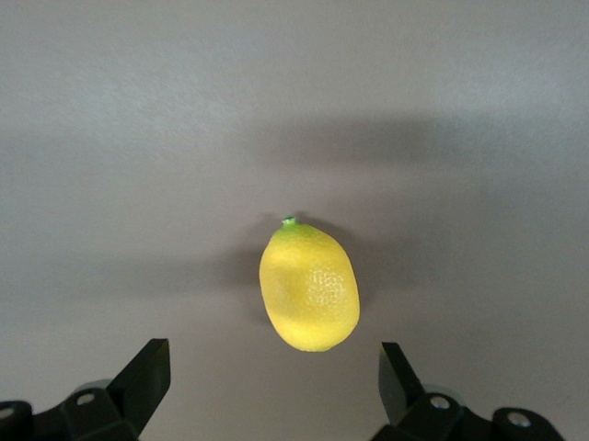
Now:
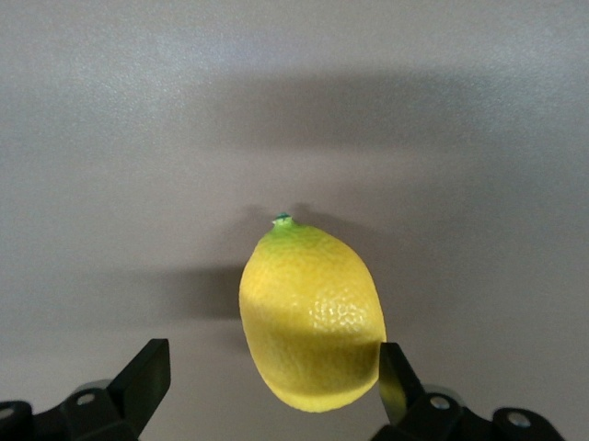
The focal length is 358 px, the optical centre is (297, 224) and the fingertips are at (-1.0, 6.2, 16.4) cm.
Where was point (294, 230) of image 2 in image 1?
[297, 226]
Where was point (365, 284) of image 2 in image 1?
[343, 260]
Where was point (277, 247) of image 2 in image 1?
[285, 237]
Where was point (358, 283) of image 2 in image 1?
[338, 259]
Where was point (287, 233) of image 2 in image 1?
[292, 228]
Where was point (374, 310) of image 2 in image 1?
[349, 278]
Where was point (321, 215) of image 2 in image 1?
[316, 219]
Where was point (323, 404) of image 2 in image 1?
[317, 344]
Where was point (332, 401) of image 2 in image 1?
[324, 341]
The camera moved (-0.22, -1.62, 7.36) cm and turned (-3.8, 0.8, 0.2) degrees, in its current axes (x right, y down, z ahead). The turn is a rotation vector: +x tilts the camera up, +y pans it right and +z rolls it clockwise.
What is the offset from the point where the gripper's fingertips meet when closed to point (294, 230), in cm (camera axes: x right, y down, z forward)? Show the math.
Same point in image 1: (297, 226)
Lens distortion: small
Without the rotation = (297, 226) rotated by (3.8, -0.8, -0.2) degrees = (292, 202)
Shift in y = 202 - 230 = -28 px
Pixels from centre = 202 - 224 = -22 px
Depth = (focal length × move down - pixels from centre × move ahead) / shift = (358 × (-1.62) - (-22) × 7.36) / (-28) = (-579.96 - (-161.92)) / (-28) = -418.04 / (-28) = 14.9 cm
Right of the camera = (x - centre x) × depth / focal length = (294 - 297) × 14.9 / 358 = -0.1 cm
Down from the camera = (y - centre y) × depth / focal length = (230 - 224) × 14.9 / 358 = 0.2 cm
Offset = (right, down, depth) - fingertips = (-0.1, 0.2, 14.9) - (-1.0, 6.2, 16.4) = (0.9, -6.0, -1.5) cm
Between the fingers? no
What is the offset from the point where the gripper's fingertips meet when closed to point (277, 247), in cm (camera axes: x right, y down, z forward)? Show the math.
Same point in image 1: (285, 237)
Lens distortion: small
Without the rotation = (285, 237) rotated by (3.8, -0.8, -0.2) degrees = (280, 213)
Shift in y = 213 - 247 = -34 px
Pixels from centre = 213 - 224 = -11 px
Depth = (focal length × move down - pixels from centre × move ahead) / shift = (358 × (-1.62) - (-11) × 7.36) / (-34) = (-579.96 - (-80.96)) / (-34) = -499 / (-34) = 14.7 cm
Right of the camera = (x - centre x) × depth / focal length = (277 - 297) × 14.7 / 358 = -0.8 cm
Down from the camera = (y - centre y) × depth / focal length = (247 - 224) × 14.7 / 358 = 0.9 cm
Offset = (right, down, depth) - fingertips = (-0.8, 0.9, 14.7) - (-1.0, 6.2, 16.4) = (0.2, -5.3, -1.7) cm
Between the fingers? no
